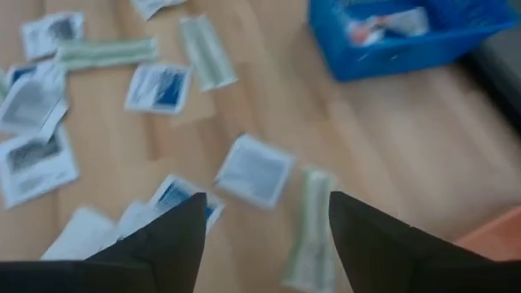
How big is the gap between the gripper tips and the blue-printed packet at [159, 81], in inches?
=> The blue-printed packet at [159, 81] is 7.3 in away.
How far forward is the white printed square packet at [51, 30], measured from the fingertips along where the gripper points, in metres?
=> 0.195 m.
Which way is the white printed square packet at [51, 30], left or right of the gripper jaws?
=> Hmm, left.
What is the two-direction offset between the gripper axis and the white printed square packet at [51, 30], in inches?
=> Move 7.8 in left and 3.0 in up.
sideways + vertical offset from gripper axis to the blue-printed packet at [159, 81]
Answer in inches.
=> Go 3.4 in left and 1.2 in up.
